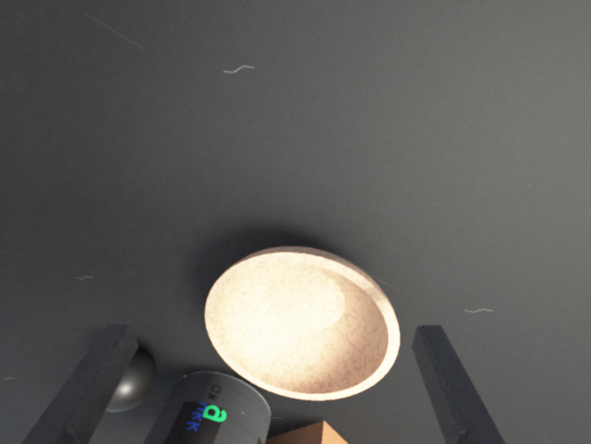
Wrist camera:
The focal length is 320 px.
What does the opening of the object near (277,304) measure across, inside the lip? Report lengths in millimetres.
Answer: 86
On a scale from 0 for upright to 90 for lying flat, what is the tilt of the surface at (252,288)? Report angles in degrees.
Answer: 54
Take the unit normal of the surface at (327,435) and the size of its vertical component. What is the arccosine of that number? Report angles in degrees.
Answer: 89
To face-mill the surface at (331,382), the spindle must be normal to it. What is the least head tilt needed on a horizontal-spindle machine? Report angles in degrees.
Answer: 17
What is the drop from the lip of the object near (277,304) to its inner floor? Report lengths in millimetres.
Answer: 25
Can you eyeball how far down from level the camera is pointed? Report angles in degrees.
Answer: 61
